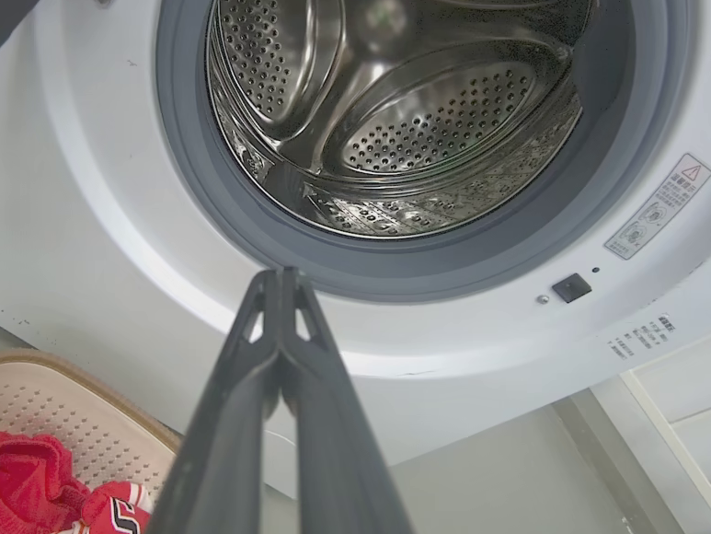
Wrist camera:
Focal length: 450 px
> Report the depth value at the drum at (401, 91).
68.0 cm
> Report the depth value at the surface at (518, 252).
38.1 cm
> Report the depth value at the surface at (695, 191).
34.2 cm
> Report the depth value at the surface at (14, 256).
39.3 cm
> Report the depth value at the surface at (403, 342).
44.8 cm
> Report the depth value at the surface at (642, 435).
184.3 cm
